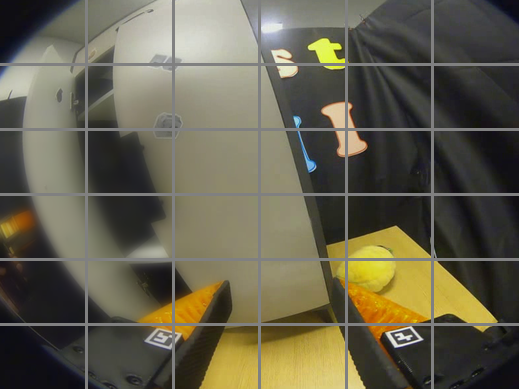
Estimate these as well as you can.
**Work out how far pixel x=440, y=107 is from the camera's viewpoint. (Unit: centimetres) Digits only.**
51.5

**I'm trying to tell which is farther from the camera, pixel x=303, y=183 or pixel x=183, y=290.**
pixel x=183, y=290

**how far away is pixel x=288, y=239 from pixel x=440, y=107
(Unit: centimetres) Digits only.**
81.0

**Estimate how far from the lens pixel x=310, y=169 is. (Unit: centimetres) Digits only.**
84.1

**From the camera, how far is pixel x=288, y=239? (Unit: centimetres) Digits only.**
33.1

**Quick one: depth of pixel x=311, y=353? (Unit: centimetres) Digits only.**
33.9

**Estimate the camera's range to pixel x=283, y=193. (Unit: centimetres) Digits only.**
31.2

